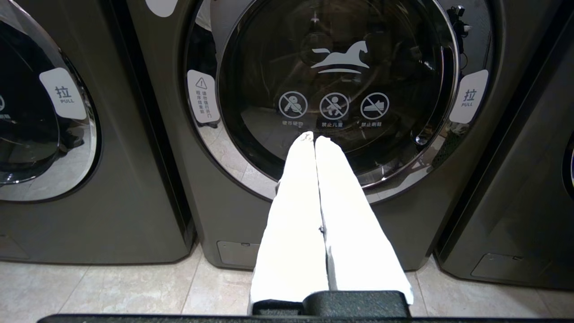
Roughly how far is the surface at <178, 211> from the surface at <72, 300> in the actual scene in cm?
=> 41.3
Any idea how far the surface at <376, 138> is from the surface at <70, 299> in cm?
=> 96.4
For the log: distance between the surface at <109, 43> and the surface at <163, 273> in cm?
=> 68.2
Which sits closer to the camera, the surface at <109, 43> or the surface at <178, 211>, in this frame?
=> surface at <109, 43>
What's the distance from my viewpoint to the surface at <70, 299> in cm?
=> 85.9
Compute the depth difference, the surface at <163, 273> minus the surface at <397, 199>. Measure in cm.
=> 22.2
